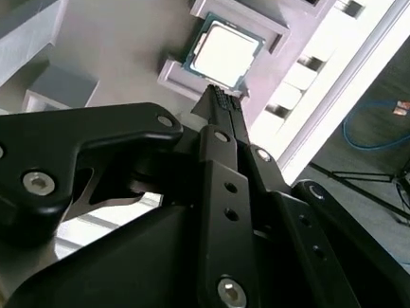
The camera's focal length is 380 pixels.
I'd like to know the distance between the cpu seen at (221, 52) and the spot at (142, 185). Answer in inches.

Roughly 5.2 inches in a straight line.

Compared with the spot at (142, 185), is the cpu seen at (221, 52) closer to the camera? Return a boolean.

False

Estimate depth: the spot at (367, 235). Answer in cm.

Roughly 10.9 centimeters from the viewpoint.

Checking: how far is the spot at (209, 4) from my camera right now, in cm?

It's roughly 20.7 centimeters from the lens.

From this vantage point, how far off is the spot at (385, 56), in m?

I'd say 0.247 meters.

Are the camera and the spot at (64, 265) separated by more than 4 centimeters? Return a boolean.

True

